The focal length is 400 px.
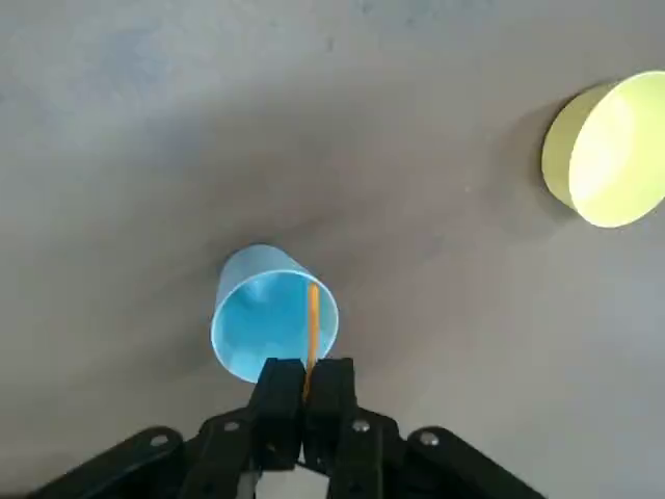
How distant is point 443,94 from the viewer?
0.986 ft

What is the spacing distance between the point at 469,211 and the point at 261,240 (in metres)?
0.177

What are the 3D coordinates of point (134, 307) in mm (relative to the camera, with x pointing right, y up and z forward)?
(-150, -40, 298)

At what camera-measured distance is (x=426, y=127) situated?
30.7cm

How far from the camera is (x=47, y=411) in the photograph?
31.0cm

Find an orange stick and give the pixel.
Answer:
(313,327)

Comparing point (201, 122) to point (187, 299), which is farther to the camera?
point (187, 299)

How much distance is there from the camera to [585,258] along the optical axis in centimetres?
40.3

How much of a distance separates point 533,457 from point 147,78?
58.5cm

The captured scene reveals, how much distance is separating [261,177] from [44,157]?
0.134 meters

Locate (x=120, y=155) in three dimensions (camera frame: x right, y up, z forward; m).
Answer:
(-0.139, 0.064, 0.258)

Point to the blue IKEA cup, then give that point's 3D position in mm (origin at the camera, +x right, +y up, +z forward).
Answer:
[272, 323], at (-48, -53, 306)

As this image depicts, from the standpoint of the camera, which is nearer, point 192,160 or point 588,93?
point 192,160

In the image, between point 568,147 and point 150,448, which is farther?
point 568,147

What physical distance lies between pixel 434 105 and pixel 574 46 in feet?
0.412

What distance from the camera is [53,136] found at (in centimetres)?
24.4

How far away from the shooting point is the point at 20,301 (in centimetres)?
27.5

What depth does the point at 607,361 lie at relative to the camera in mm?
475

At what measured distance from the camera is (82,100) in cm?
24.1
